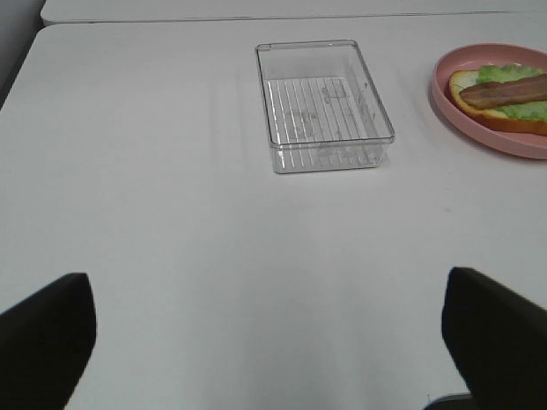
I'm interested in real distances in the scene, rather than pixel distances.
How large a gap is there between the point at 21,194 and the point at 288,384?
0.33 meters

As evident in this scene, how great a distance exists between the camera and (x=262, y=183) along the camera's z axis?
0.47 metres

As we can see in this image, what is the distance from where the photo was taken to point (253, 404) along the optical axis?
33.7 centimetres

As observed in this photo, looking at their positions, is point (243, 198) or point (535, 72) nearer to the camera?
point (243, 198)

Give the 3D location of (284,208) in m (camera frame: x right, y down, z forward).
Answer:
(0.012, 0.003, 0.455)

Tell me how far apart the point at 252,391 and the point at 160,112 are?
351 millimetres

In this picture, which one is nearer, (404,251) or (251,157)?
(404,251)

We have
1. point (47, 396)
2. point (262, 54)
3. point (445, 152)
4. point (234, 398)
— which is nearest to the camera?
point (47, 396)

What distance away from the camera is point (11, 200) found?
0.45 m

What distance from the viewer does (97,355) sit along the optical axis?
0.36m

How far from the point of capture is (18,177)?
47.0 centimetres

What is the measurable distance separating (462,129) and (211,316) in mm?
363

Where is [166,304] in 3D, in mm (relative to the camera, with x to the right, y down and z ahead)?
(-94, 87, 384)

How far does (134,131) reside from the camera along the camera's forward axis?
0.52 metres

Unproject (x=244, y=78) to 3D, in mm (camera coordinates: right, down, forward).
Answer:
(-40, -173, 589)

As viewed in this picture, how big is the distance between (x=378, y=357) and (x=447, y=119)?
1.068 feet

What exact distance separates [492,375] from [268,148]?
42.4 cm

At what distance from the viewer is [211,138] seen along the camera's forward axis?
515mm

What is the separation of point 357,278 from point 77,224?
0.28 metres

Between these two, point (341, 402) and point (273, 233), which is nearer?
point (341, 402)

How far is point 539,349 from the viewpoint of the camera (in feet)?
0.28

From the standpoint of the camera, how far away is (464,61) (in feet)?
1.98

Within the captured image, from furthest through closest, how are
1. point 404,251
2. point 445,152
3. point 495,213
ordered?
1. point 445,152
2. point 495,213
3. point 404,251
